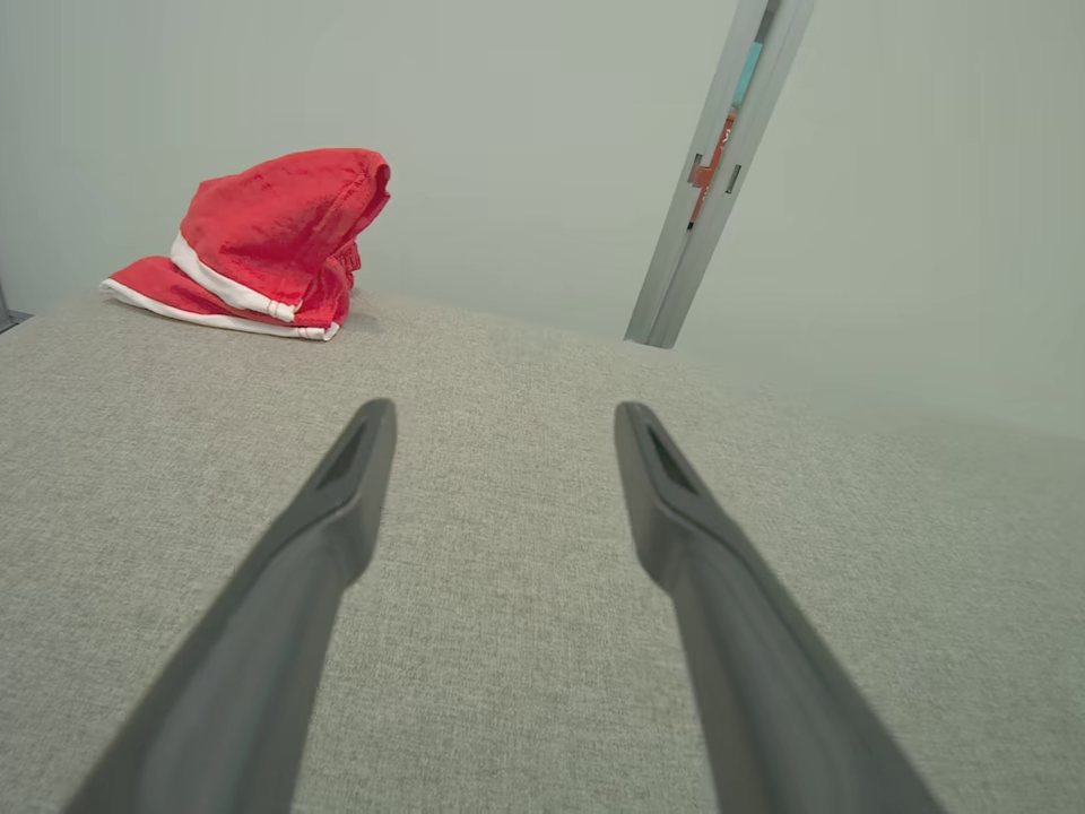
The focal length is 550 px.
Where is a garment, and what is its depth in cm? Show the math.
Position in the image: (254, 275)
Opposite edges: (232, 328), (255, 166)
Apparent size = sqrt((255 - 232)^2 + (328 - 166)^2) = 164 px
Physical size ≈ 10.9 cm
Depth = focal length * physical size / apparent size = 550 * 10.9 / 164 = 36.6 cm
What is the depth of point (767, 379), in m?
0.460
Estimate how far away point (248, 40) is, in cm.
63.9
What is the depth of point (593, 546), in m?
0.259
